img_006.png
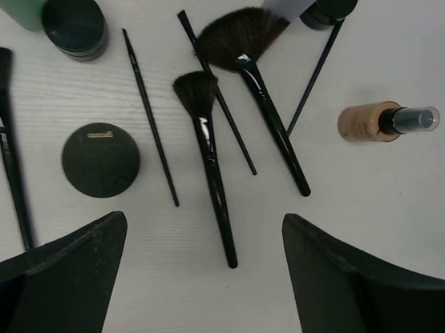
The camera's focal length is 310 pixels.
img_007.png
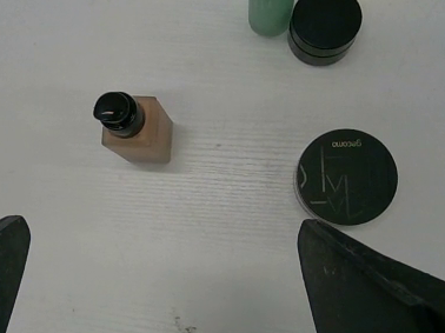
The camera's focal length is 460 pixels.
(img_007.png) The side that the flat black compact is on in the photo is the right.
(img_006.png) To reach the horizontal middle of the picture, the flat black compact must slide right.
